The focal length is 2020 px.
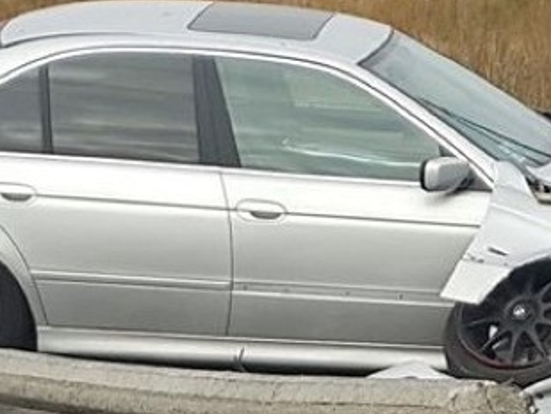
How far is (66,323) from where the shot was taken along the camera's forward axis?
29.4 ft

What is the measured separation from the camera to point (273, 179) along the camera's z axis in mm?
8733

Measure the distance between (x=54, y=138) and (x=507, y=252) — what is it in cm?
211

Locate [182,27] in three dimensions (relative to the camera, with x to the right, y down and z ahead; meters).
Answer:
(-0.42, -0.82, 9.33)

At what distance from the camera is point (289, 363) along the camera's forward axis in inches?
344

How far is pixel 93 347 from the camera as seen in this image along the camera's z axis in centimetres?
893

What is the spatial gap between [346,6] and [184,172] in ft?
52.1

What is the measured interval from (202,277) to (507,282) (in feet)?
4.35

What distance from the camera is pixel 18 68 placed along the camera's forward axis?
9152 millimetres

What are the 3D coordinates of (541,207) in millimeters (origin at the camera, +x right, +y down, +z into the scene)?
(1123, 3, 8510)

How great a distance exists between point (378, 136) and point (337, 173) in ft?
0.81

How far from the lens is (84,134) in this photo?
9016 millimetres

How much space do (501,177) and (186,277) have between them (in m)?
1.42

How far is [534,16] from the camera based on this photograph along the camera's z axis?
868 inches

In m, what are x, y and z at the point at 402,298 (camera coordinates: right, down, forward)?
(0.54, 0.39, 8.59)

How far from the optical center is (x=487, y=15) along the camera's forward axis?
2222 centimetres

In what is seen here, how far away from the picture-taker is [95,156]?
8.96 meters
